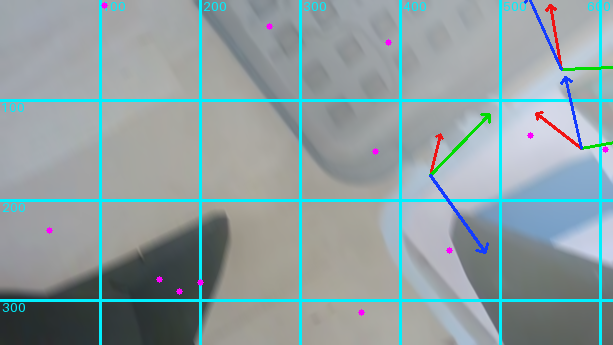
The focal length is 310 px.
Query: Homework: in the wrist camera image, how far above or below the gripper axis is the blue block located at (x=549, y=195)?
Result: up by 1.0 cm
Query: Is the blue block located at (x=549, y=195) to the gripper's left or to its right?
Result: right
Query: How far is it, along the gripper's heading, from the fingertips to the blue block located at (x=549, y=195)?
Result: 0.7 cm
